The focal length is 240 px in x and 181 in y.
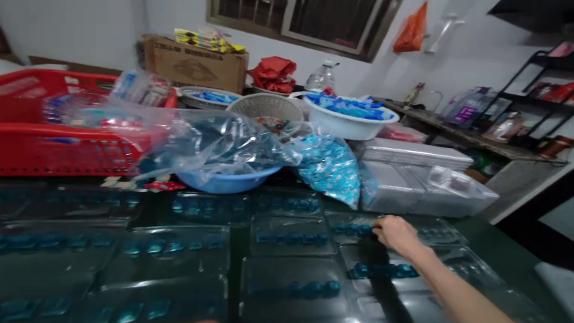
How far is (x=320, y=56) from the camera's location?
1936 millimetres

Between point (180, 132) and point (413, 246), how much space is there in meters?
0.441

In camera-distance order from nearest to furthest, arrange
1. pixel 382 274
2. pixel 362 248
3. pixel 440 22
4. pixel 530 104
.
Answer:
pixel 382 274 → pixel 362 248 → pixel 530 104 → pixel 440 22

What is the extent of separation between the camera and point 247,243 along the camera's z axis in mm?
392

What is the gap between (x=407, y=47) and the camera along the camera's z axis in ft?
6.328

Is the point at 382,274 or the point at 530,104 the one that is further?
the point at 530,104

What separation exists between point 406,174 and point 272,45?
169.4 cm

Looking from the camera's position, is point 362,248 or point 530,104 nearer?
point 362,248

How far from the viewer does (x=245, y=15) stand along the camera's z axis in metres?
1.738

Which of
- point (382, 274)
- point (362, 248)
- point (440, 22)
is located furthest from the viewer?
point (440, 22)

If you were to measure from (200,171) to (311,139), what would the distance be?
0.310 m

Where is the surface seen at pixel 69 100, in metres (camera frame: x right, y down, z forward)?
(-0.532, -0.200, 0.622)

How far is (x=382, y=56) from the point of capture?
2.040 metres

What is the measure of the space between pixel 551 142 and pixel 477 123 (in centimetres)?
44.8

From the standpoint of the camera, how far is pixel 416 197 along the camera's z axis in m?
0.525

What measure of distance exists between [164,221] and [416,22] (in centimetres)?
244.8

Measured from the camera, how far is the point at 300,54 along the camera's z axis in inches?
72.30

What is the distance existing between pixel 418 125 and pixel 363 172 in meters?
1.452

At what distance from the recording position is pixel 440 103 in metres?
2.159

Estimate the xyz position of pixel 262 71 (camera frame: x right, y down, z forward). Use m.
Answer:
(-0.120, -0.613, 1.233)

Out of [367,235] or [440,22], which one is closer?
[367,235]

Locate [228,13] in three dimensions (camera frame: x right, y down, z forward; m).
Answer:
(-0.392, -1.353, 1.696)

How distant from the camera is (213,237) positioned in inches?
15.54
